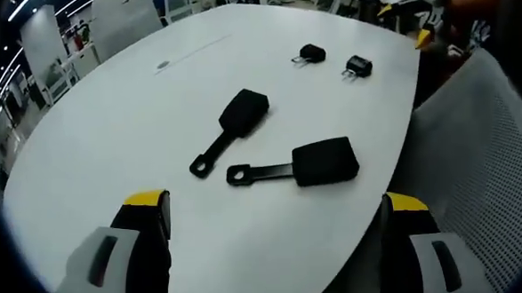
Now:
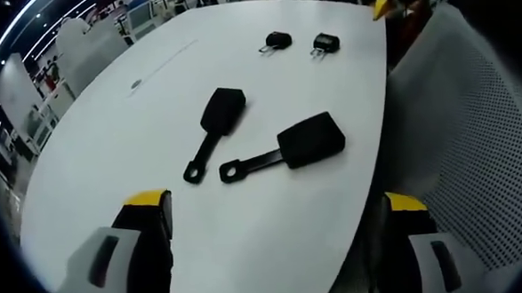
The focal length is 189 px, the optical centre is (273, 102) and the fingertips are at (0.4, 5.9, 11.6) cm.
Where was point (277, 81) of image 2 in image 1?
[303, 94]
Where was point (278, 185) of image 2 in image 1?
[284, 198]
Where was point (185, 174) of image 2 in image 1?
[192, 166]
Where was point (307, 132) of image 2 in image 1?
[322, 153]
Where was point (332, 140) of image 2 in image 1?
[345, 166]
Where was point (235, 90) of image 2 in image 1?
[260, 94]
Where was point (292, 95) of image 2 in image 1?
[315, 112]
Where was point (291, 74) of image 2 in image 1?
[318, 90]
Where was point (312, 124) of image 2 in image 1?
[329, 147]
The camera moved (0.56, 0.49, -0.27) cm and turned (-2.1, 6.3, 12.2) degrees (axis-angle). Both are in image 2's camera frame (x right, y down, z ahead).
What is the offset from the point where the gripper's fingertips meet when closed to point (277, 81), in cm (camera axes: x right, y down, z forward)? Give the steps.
In image 1: (303, 94)
Lens distortion: small
With the camera's turn undone = (303, 94) rotated by (2.1, -6.3, -12.2) degrees = (279, 83)
Parallax in x = 279 − 277 = 2 px, too small to triangulate
Depth ≈ 34.4 cm
Right of the camera = (x − centre x) × depth ÷ focal length = (277 − 273) × 34.4 ÷ 189 = 0.7 cm
Down from the camera = (y − centre y) × depth ÷ focal length = (81 − 102) × 34.4 ÷ 189 = -3.8 cm
From the fingertips = (right, down, depth) − fingertips = (0.7, -3.8, 34.4) − (0.4, 5.9, 11.6) = (0.3, -9.7, 22.8) cm
If I closed now, would that point be between the fingertips? no
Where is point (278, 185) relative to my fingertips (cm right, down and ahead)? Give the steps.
In image 1: (284, 198)
Lens distortion: small
With the camera's turn undone = (284, 198) rotated by (2.1, -6.3, -12.2) degrees = (282, 187)
Parallax in x = 282 − 278 = 4 px, too small to triangulate
Depth ≈ 21.0 cm
Right of the camera ≈ 0.7 cm
Down from the camera ≈ 9.9 cm
From the fingertips = (right, down, depth) − fingertips = (0.7, 9.9, 21.0) − (0.4, 5.9, 11.6) = (0.3, 4.0, 9.4) cm
If I closed now, would that point be between the fingertips? no
